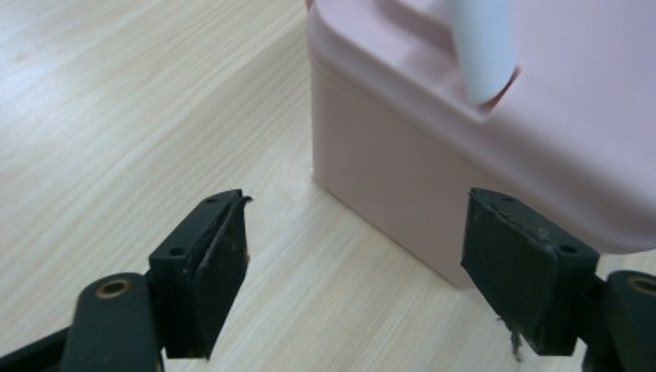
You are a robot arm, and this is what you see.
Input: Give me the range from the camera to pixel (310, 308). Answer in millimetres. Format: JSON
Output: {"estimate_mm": 223}
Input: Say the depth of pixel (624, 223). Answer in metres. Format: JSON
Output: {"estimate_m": 0.124}
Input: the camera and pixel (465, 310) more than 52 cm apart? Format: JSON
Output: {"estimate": false}
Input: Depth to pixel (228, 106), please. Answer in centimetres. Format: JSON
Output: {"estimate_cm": 28.5}
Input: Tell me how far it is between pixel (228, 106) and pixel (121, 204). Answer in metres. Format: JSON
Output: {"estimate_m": 0.110}
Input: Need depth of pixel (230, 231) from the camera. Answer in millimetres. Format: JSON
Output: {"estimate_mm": 86}
